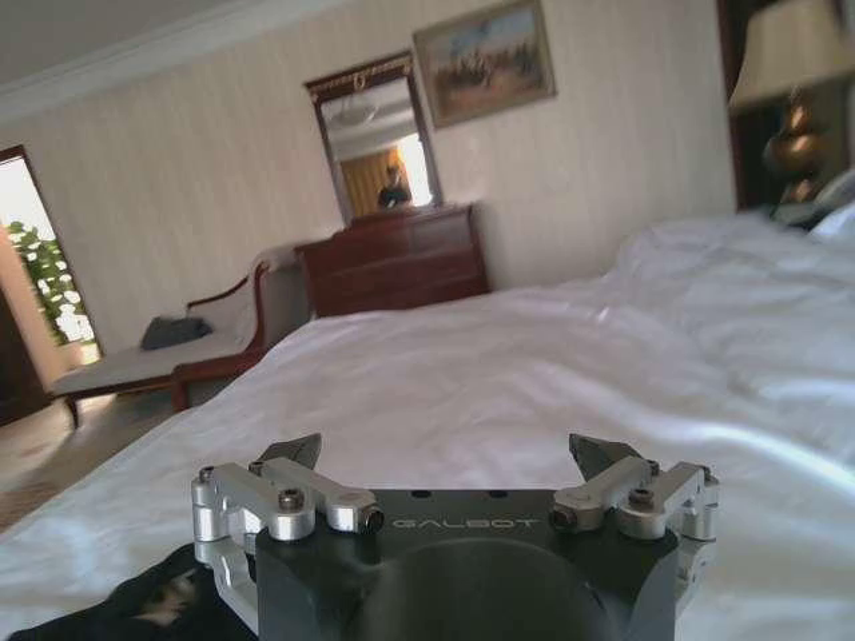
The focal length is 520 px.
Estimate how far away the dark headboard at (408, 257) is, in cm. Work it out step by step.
Real span ≈ 108.9 cm
Endpoints: (307, 278), (478, 244)
Span in pixels = √((478 - 307)² + (278 - 244)²) = 174 px
Distance = focal length × real span / span in pixels = 520 × 108.9 / 174 = 325.4 cm
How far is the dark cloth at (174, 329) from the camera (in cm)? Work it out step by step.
Real span ≈ 44.1 cm
Endpoints: (143, 335), (206, 323)
Span in pixels = √((206 - 143)² + (335 - 323)²) = 64 px
Distance = focal length × real span / span in pixels = 520 × 44.1 / 64 = 358.3 cm
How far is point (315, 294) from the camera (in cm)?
330.4
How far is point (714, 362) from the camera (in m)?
0.771
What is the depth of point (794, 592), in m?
0.366
